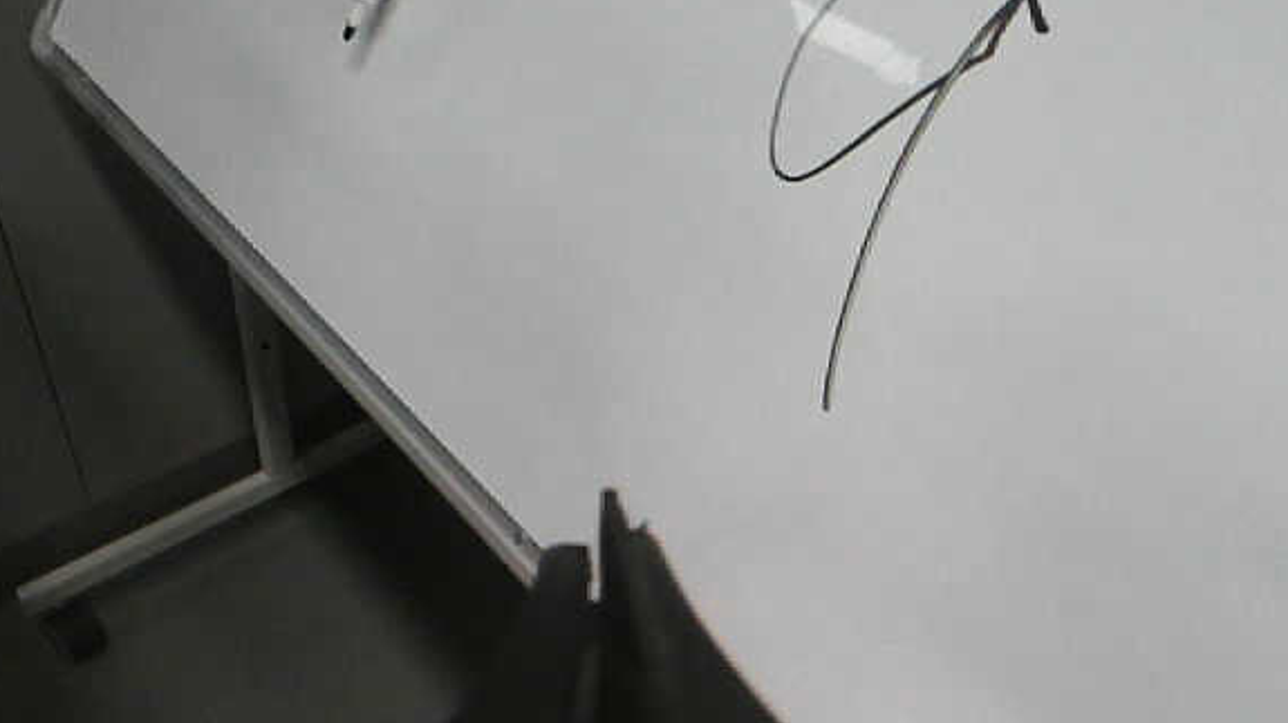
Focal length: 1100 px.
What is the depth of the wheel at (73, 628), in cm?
121.4
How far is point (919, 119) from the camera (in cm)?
39.4
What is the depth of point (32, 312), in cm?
100.3
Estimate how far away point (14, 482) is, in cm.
110.9
